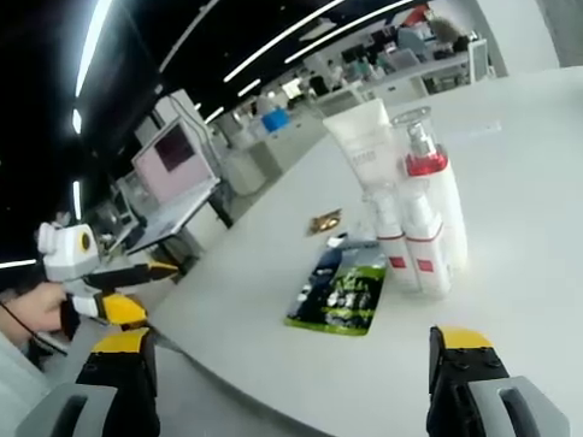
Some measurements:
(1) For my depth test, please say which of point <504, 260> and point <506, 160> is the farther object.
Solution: Point <506, 160>.
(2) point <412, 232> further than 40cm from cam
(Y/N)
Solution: N.
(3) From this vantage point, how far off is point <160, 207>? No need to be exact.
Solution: 90cm.
